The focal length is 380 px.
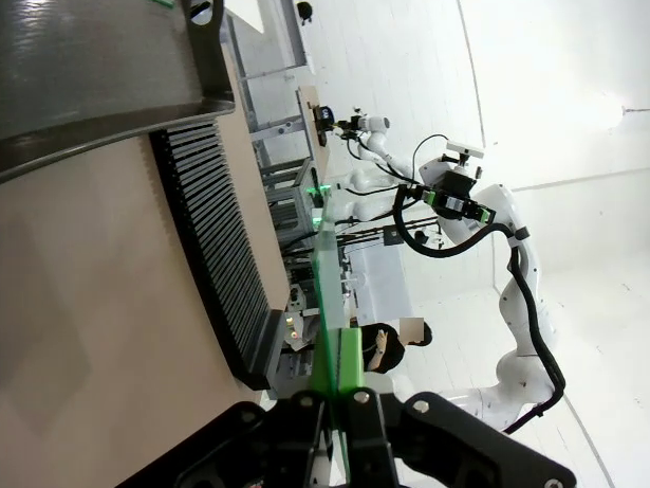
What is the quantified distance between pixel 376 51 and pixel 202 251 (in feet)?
12.706

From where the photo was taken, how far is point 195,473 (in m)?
0.087

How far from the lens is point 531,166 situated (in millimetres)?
4048

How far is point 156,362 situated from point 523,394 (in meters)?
0.747

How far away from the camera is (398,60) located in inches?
145.57

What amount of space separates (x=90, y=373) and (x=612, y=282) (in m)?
5.426

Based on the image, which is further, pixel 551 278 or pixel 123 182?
pixel 551 278

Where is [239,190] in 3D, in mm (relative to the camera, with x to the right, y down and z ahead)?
(-155, -98, 677)

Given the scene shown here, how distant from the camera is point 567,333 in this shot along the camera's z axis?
11.492 ft

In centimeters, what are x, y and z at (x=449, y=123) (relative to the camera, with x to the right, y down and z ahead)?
(137.4, -133.2, 393.8)

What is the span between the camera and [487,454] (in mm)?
82

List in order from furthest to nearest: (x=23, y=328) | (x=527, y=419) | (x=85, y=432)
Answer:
1. (x=527, y=419)
2. (x=85, y=432)
3. (x=23, y=328)

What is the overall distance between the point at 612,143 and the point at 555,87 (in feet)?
3.746

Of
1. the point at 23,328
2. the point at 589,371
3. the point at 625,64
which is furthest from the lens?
the point at 625,64

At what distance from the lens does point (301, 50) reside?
114.97 inches

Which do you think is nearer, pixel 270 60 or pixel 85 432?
pixel 85 432

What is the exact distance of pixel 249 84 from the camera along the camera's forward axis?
367.4 cm

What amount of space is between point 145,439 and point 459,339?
4.216m

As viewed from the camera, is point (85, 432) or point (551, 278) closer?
point (85, 432)

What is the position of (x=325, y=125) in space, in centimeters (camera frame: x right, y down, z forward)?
(-0.1, -80.6, 252.5)

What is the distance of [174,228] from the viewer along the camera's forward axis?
429 millimetres

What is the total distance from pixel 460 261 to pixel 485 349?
134.4 centimetres

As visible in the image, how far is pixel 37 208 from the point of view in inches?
8.60
